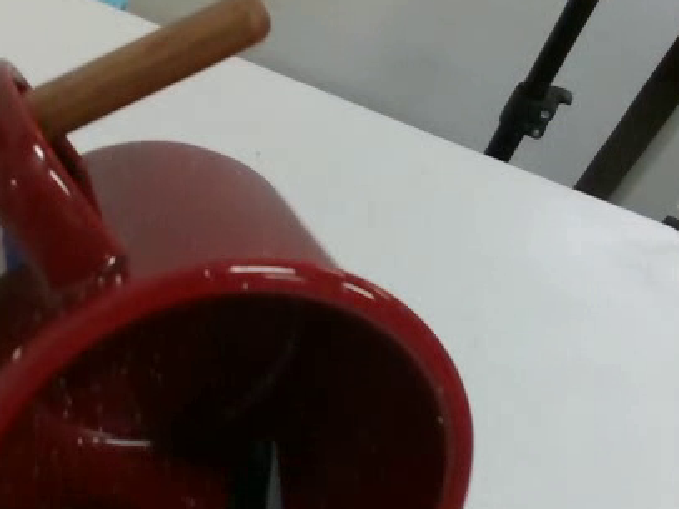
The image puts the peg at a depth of 18 cm.
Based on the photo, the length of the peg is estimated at 4 cm.
